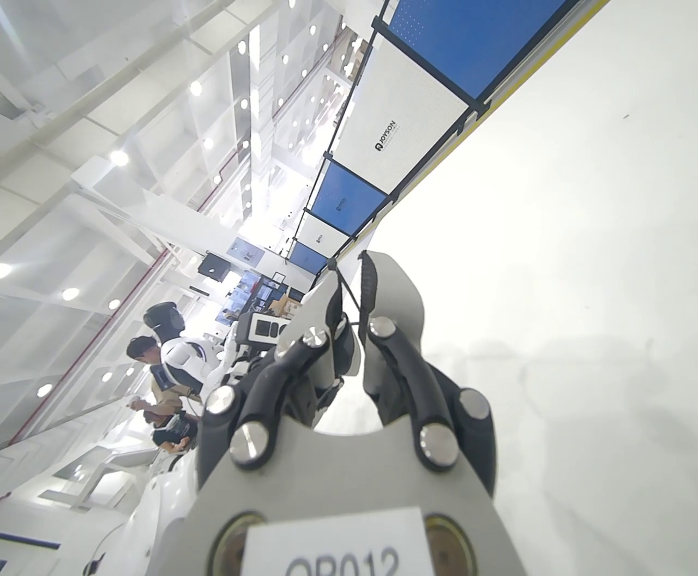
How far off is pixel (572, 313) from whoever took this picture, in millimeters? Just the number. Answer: 152
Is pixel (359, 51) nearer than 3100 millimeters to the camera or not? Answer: No
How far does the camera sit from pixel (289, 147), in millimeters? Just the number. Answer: 7113
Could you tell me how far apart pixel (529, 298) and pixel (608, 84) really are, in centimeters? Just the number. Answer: 20.2
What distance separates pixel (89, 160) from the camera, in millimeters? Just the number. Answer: 4039
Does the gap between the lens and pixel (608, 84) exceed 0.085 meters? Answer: Yes
